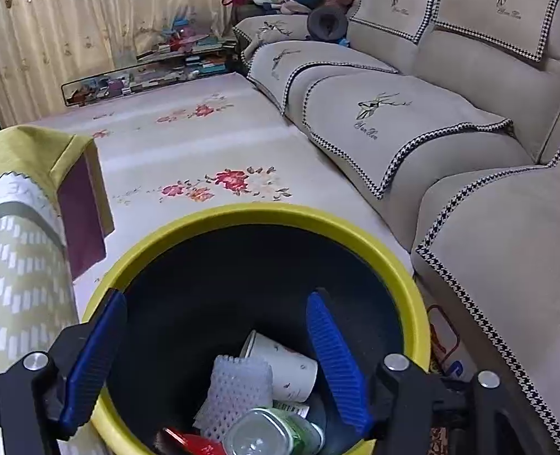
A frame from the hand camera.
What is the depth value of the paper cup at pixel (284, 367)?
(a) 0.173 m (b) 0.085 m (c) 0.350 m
(c)

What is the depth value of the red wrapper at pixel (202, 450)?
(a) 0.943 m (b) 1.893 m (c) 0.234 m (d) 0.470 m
(c)

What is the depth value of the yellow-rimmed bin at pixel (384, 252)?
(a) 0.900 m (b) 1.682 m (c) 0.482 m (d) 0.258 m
(d)

